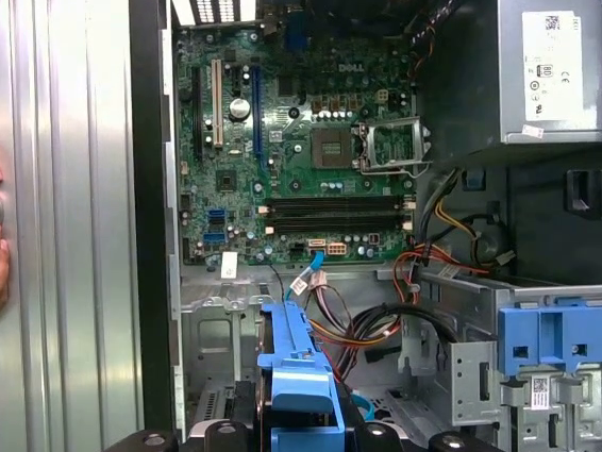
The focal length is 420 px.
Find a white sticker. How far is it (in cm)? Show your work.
Pixel: (553, 42)
Endpoints: (551, 12), (555, 119)
Apparent size = sqrt((555 - 551)^2 + (119 - 12)^2) = 107 px
Real size: about 7.7 cm
Distance from the camera = focal length * real size / apparent size = 420 * 7.7 / 107 = 30.2 cm
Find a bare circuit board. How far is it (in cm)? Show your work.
Pixel: (277, 188)
Endpoints: (293, 52), (298, 260)
Apparent size = sqrt((298 - 293)^2 + (260 - 52)^2) = 208 px
Real size: about 21.5 cm
Distance from the camera = focal length * real size / apparent size = 420 * 21.5 / 208 = 43.4 cm
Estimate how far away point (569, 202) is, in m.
0.30
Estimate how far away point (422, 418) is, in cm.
40.1
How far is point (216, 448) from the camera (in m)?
0.10
